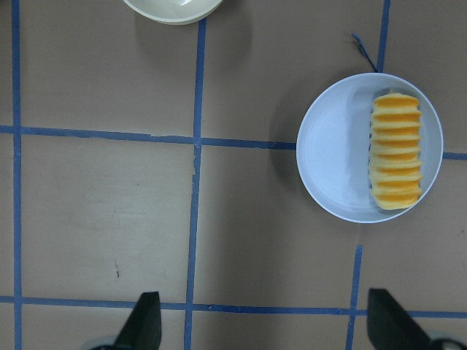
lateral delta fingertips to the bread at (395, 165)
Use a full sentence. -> The off-center distance of the bread at (395, 165) from the gripper centerline is 19.3 cm to the right.
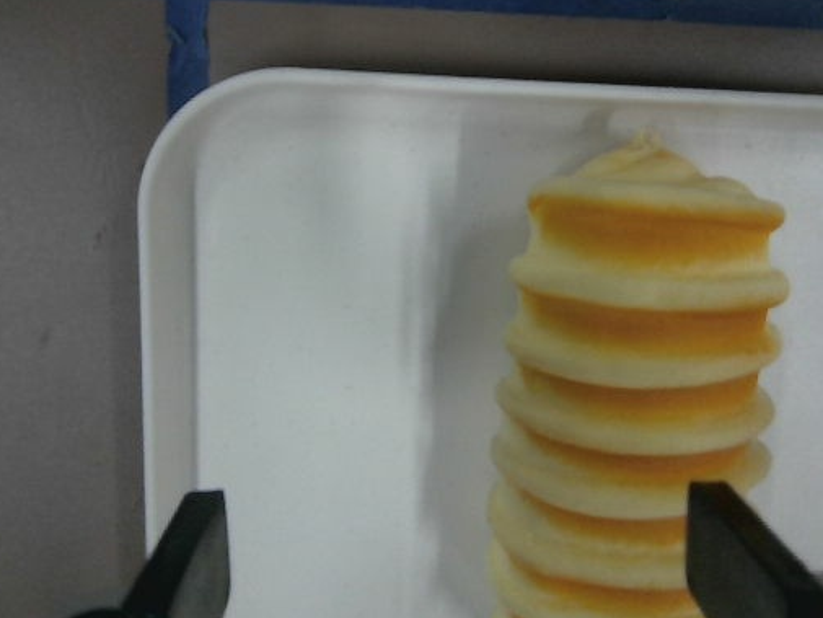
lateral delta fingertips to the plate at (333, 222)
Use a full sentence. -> The off-center distance of the plate at (333, 222) from the gripper centerline is 2.8 cm to the left.
